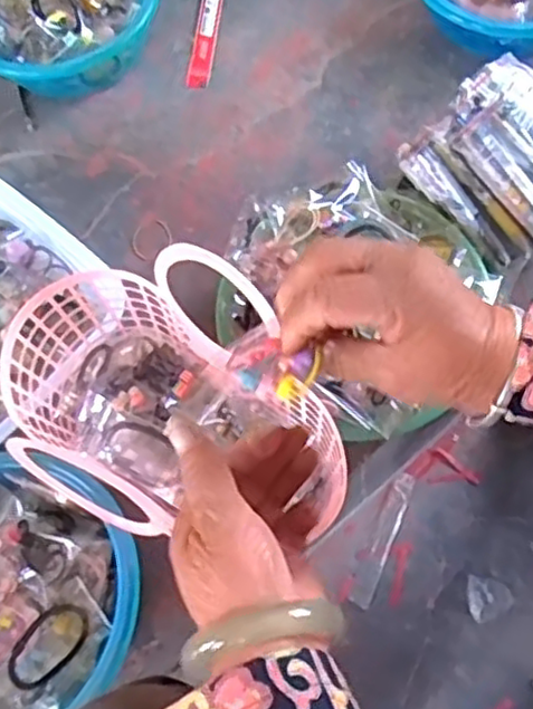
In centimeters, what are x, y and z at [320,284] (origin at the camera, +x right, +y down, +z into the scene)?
(2.5, -3.2, 33.0)

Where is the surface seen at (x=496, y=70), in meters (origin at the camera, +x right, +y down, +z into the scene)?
(0.223, -0.275, 0.676)

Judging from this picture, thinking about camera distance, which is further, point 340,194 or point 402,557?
point 402,557

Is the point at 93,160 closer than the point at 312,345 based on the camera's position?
No

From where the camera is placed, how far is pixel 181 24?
890mm

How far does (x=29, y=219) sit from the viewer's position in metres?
0.719

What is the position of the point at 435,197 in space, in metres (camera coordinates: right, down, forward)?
(0.158, -0.148, 0.666)

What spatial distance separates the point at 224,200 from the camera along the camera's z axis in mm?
781

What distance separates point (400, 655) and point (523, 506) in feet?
0.675

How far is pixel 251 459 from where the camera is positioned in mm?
395

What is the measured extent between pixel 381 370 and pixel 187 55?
2.181ft

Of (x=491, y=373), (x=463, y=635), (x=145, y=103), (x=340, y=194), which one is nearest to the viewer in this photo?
(x=491, y=373)

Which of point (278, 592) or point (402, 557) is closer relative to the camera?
point (278, 592)

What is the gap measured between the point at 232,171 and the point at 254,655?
57.4 centimetres

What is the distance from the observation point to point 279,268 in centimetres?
62.6

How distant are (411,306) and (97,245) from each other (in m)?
0.523

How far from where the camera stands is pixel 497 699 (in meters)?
0.736

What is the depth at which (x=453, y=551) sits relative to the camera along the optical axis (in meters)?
0.799

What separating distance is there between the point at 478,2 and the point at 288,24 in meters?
0.235

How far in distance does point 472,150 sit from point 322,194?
5.61 inches

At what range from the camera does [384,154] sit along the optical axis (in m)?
0.773

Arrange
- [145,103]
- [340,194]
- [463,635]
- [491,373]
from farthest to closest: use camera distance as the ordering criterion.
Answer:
[145,103]
[463,635]
[340,194]
[491,373]

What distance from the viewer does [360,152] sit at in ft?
2.559
